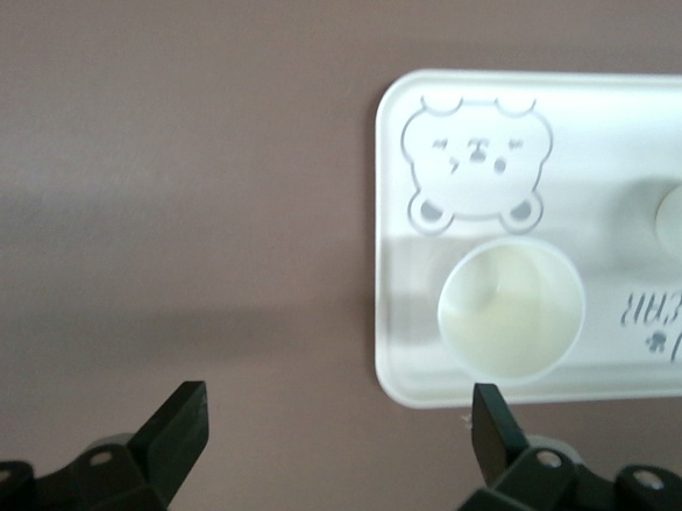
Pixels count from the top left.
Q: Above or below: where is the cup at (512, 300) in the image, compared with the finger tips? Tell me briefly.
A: In the image, the cup at (512, 300) is above the finger tips.
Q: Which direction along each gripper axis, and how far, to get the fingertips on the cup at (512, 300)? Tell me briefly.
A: It needs 0.110 m right, 0.005 m up and 0.147 m forward.
